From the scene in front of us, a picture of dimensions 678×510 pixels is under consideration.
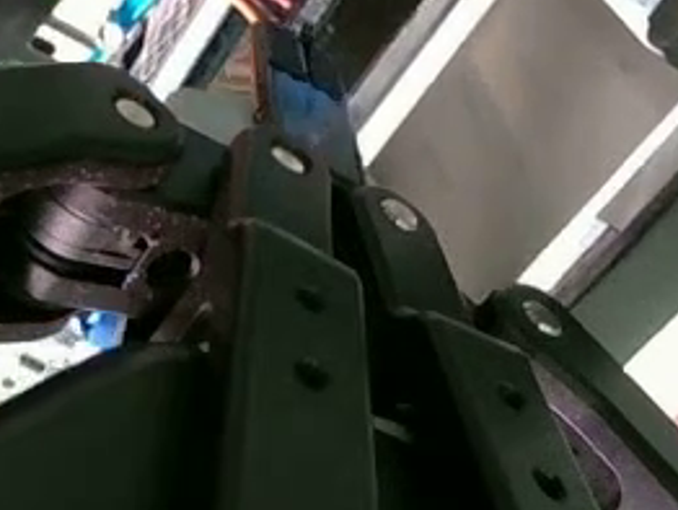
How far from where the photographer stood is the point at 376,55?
19.4 centimetres

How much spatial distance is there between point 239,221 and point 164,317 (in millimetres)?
19

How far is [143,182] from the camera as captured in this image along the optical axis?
0.370ft

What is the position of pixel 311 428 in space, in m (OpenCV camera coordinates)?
(-0.002, 0.013, 0.080)

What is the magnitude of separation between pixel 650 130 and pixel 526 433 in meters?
0.114

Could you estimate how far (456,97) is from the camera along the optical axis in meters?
0.331

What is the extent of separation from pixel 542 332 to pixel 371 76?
85mm

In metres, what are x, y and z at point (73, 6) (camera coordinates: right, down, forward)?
(-0.088, -0.083, 0.328)

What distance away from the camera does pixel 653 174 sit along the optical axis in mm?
197

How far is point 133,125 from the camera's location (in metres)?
0.110

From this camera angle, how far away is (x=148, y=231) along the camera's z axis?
114 millimetres

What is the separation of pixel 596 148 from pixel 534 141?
3.3 cm

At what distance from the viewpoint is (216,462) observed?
74 mm

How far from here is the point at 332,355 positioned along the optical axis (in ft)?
0.295

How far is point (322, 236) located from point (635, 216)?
3.98 inches

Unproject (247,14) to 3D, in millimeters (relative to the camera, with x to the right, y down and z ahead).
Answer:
(-16, -43, 181)

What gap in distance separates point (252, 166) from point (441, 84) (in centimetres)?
23.3

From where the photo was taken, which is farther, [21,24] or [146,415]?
[21,24]

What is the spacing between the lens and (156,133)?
0.113m
